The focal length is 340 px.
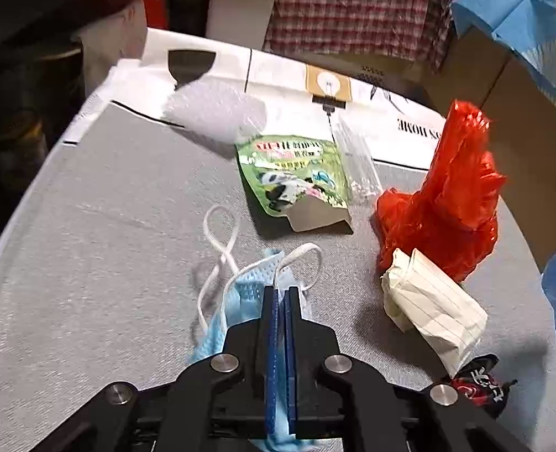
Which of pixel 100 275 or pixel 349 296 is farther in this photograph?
pixel 349 296

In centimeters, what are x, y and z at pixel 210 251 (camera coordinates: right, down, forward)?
(-4.3, 1.6, 21.6)

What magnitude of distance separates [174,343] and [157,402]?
0.11 metres

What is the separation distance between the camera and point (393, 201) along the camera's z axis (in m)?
0.25

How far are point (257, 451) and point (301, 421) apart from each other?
108 mm

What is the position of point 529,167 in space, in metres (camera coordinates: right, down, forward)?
(0.569, -0.126, 0.609)

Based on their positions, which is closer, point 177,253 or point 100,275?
point 100,275

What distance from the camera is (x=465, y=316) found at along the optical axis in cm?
18.3

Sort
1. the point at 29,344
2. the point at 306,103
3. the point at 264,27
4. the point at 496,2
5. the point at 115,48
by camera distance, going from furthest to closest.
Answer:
the point at 264,27
the point at 496,2
the point at 115,48
the point at 306,103
the point at 29,344

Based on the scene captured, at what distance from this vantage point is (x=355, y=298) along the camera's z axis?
0.723 ft

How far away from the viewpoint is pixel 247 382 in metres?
0.08

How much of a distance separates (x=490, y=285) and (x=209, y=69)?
352 mm

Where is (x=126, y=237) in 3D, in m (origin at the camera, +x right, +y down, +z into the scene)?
(-0.097, 0.008, 0.203)

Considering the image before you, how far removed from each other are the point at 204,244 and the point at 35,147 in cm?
27.0

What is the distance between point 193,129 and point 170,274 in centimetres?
14.0

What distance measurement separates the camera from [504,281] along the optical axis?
255mm

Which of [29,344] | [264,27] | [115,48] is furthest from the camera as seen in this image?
[264,27]

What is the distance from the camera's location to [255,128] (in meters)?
0.28

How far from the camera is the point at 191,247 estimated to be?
0.703 ft

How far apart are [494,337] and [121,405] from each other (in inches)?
10.28

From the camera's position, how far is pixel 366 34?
977mm

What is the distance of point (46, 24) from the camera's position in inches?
12.82

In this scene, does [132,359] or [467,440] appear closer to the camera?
[467,440]
